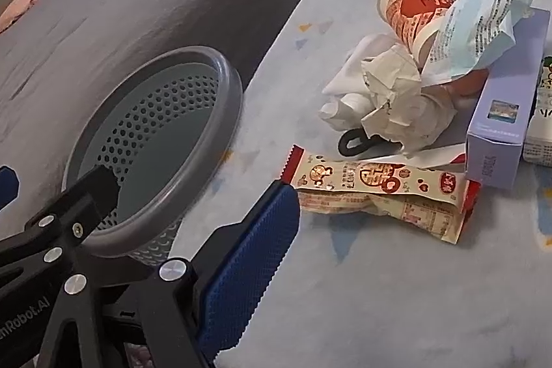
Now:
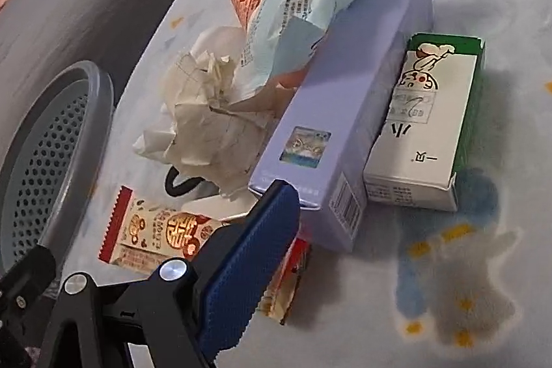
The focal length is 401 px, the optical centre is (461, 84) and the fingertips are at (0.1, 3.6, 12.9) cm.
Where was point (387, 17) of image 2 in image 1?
[534, 42]
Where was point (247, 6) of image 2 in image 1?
[416, 22]
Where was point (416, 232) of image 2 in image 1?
[547, 182]
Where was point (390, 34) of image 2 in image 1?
[540, 53]
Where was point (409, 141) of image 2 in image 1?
out of view
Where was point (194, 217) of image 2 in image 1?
[389, 164]
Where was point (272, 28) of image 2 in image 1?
[469, 38]
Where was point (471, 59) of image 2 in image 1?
out of view
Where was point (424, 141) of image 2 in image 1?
out of view
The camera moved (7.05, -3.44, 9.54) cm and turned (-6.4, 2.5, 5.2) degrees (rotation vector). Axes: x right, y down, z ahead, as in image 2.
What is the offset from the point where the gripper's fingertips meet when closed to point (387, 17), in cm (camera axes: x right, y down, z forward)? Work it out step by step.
Same point in image 1: (534, 42)
Lens distortion: small
Corrected for the turn = (534, 42) rotated by (6.4, -2.5, -5.2) degrees = (511, -9)
Shift in x = 511 − 387 = 124 px
Pixels from centre = 511 − 461 = 50 px
Depth = (focal length × move right − pixels from centre × move ahead) ÷ shift = (401 × 7.05 − 50 × 9.54) ÷ 124 = (2827.05 − 477) ÷ 124 = 2350.05 ÷ 124 = 19.0 cm
Right of the camera = (x − centre x) × depth ÷ focal length = (387 − 461) × 19.0 ÷ 401 = -3.5 cm
Down from the camera = (y − centre y) × depth ÷ focal length = (17 − 84) × 19.0 ÷ 401 = -3.2 cm
From the fingertips = (right, down, depth) − fingertips = (-3.5, -3.2, 19.0) − (0.1, 3.6, 12.9) = (-3.6, -6.8, 6.1) cm
Would the fingertips close on that exact spot? no
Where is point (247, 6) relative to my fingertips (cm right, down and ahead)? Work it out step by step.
Same point in image 1: (416, 22)
Lens distortion: too large to triangulate
Depth ≈ 20.9 cm
Right of the camera ≈ -12.6 cm
Down from the camera ≈ -4.6 cm
From the fingertips = (right, down, depth) − fingertips = (-12.6, -4.6, 20.9) − (0.1, 3.6, 12.9) = (-12.7, -8.2, 8.0) cm
Would the fingertips close on that exact spot? no
